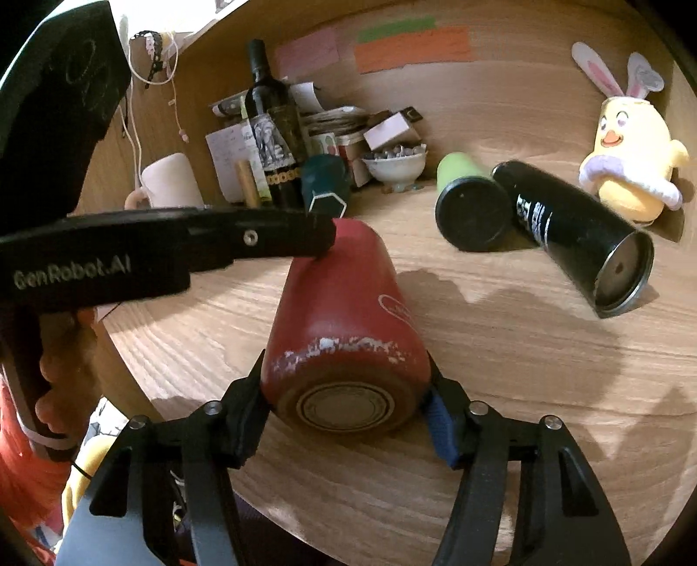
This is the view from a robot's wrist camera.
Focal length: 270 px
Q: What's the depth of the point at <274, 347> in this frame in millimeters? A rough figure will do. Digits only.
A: 86
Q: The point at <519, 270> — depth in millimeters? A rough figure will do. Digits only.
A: 175
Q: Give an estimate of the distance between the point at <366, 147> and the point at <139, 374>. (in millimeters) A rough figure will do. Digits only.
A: 444
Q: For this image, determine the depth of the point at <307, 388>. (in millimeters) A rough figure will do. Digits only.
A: 77
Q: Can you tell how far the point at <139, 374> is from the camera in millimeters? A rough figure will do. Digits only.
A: 164
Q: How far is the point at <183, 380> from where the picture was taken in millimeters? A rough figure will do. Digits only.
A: 154
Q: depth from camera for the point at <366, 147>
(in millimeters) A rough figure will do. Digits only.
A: 408
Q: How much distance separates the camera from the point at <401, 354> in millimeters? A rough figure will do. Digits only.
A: 76
